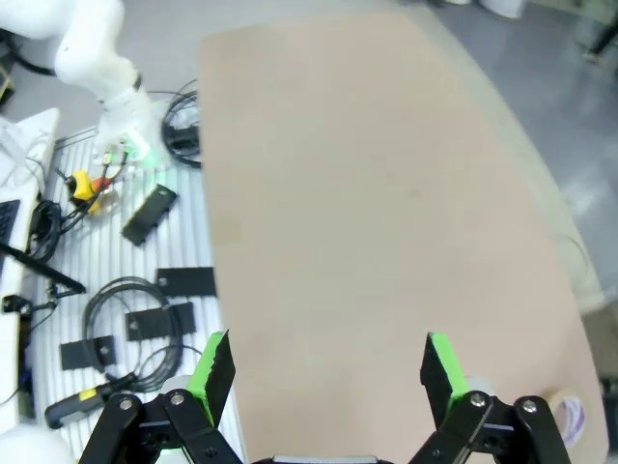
**Question:** camera to the surface at column 454, row 44 distance pls
(Unit: cm) Reply in plain English.
**Answer:** Looking through the camera, the surface at column 454, row 44 is about 210.2 centimetres away.

**Question:** Need to know the nearer one: the surface at column 10, row 163 or the surface at column 478, row 310. Reply in plain English.
**Answer:** Between the surface at column 478, row 310 and the surface at column 10, row 163, the nearer to the camera turns out to be the surface at column 478, row 310.

**Question:** Could you estimate how far the surface at column 459, row 346 is from the camera (cm)? Reply in plain English.
**Answer:** The surface at column 459, row 346 has a depth from the camera of 48.0 centimetres.

